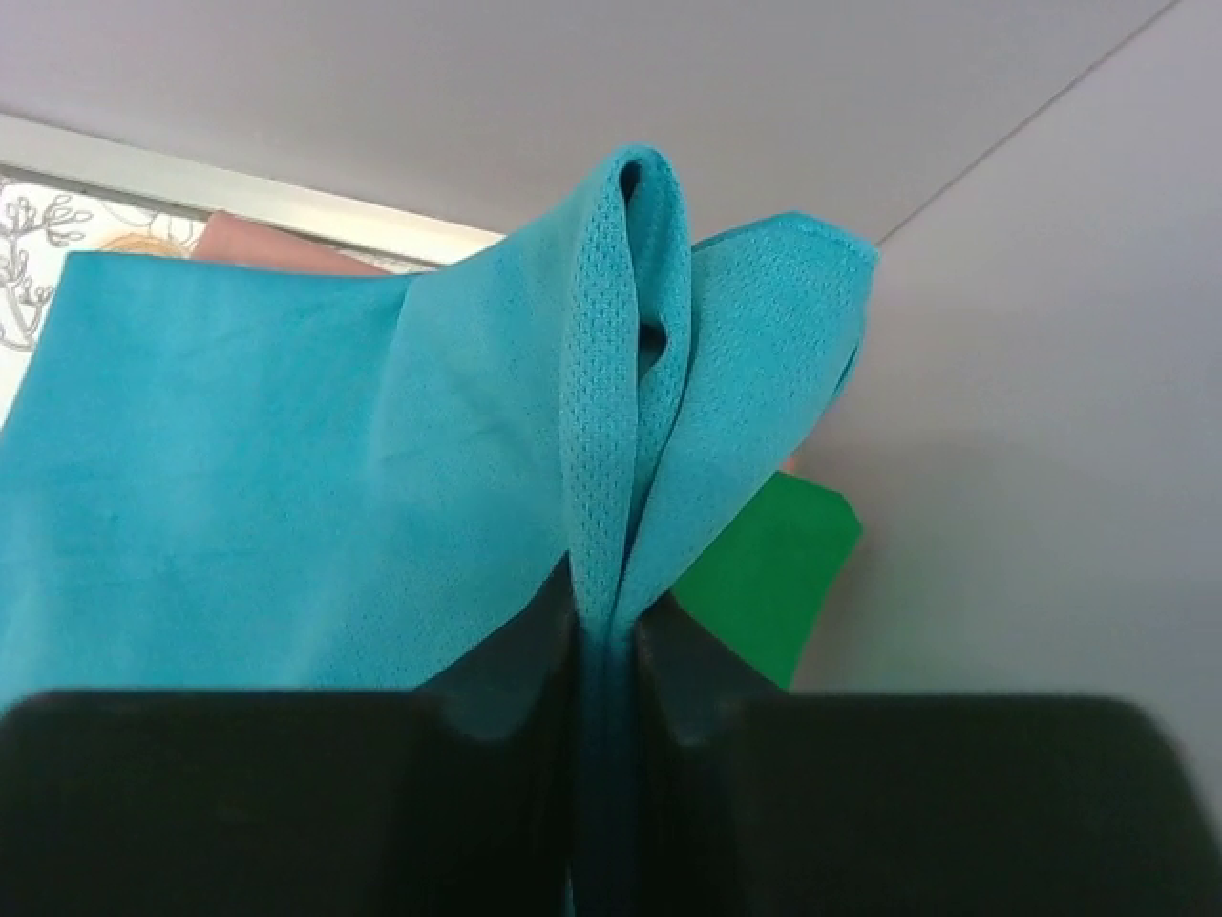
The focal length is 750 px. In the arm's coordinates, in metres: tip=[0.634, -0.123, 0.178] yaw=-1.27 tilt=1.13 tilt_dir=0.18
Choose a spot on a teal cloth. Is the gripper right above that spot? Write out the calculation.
Teal cloth: pixel (277, 478)
Where the gripper would land: (604, 563)
Offset right in the picture ≈ -0.077 m
Offset up in the picture ≈ 0.030 m
Picture right, in the arm's axes = (cos(yaw), sin(yaw)) = (cos(-1.27), sin(-1.27)) = (0.296, -0.955)
Picture up, in the arm's axes = (-sin(yaw), cos(yaw)) = (0.955, 0.296)
Move = offset right * picture right + offset up * picture up = -0.077 * (0.296, -0.955) + 0.030 * (0.955, 0.296) = (0.006, 0.082) m
Goal = tip + move = (0.634, -0.123) + (0.006, 0.082) = (0.640, -0.041) m
Distance to move = sqrt(0.006^2 + 0.082^2) = 0.082 m
Lined up (within 0.02 m)? 0.082 >= 0.02, so no
